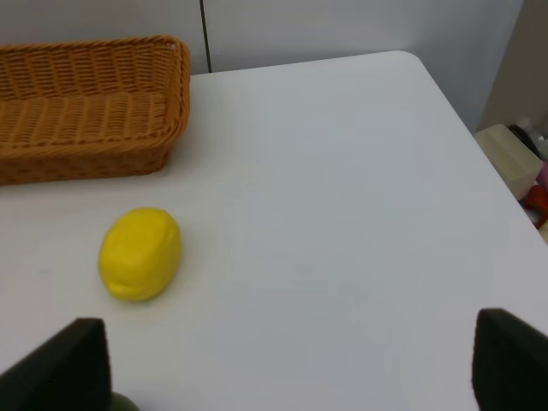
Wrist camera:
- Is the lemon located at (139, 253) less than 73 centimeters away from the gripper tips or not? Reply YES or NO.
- YES
